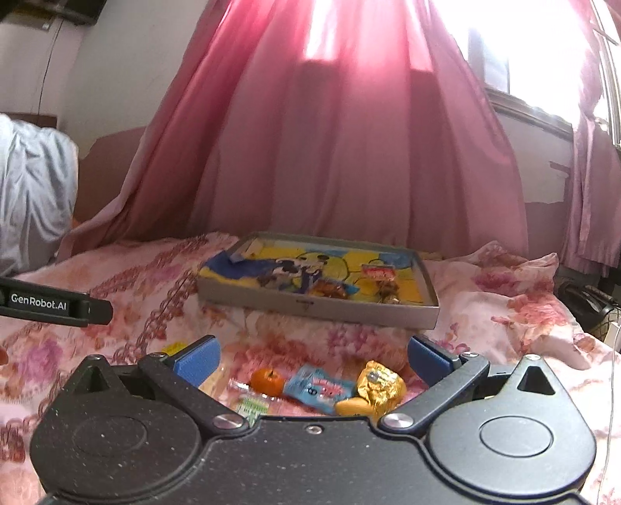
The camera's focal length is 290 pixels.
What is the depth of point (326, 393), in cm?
30.9
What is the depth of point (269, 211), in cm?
81.4
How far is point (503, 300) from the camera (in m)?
0.448
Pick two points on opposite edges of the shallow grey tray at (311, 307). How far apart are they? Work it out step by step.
Physical size ~ 36.7 cm
Edge pixels: (204, 265), (435, 291)
Size in pixels = sqrt((435 - 204)**2 + (291 - 265)**2) = 232 px
